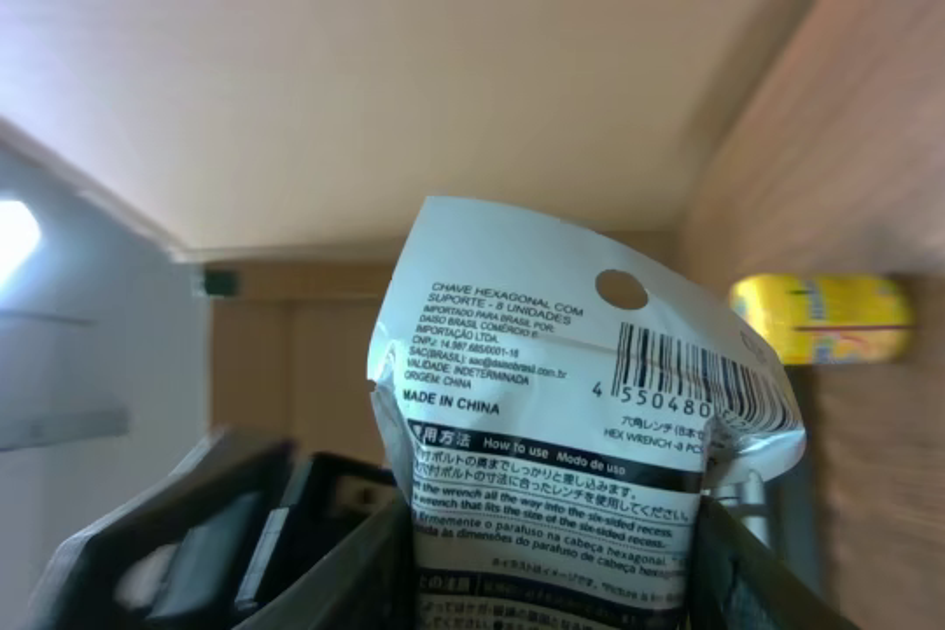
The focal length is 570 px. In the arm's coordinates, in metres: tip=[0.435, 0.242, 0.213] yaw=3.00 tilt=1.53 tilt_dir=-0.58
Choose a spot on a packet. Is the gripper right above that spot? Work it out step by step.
Packet: at (566, 403)
Going straight down, the gripper lands at: (553, 521)
Gap right in the image ~ 0.012 m
Gap up in the image ~ 0.022 m
Image right, in the arm's axes = (cos(yaw), sin(yaw)) = (cos(3.00), sin(3.00)) = (-0.990, 0.141)
Image up, in the arm's axes = (-sin(yaw), cos(yaw)) = (-0.141, -0.990)
Move = gap right * image right + gap up * image up = 0.012 * (-0.990, 0.141) + 0.022 * (-0.141, -0.990) = (-0.015, -0.020) m
Goal = tip + move = (0.435, 0.242) + (-0.015, -0.020) = (0.420, 0.222) m
Length of the move = sqrt((-0.015)**2 + (-0.020)**2) = 0.025 m
Lined up (within 0.02 m)? 0.025 >= 0.02, so no
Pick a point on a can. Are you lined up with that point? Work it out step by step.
Can: at (830, 317)
Going straight down, the gripper lands at: (553, 521)
Gap right in the image ~ -0.226 m (measured in the arm's xy plane; from this camera angle, the point appears right of the landing spot)
Gap up in the image ~ 0.036 m
Image right, in the arm's axes = (cos(yaw), sin(yaw)) = (cos(3.00), sin(3.00)) = (-0.990, 0.141)
Image up, in the arm's axes = (-sin(yaw), cos(yaw)) = (-0.141, -0.990)
Move = gap right * image right + gap up * image up = -0.226 * (-0.990, 0.141) + 0.036 * (-0.141, -0.990) = (0.219, -0.068) m
Goal = tip + move = (0.435, 0.242) + (0.219, -0.068) = (0.654, 0.174) m
Length of the move = sqrt(0.219**2 + (-0.068)**2) = 0.229 m
Lined up (within 0.02 m)? 0.229 >= 0.02, so no
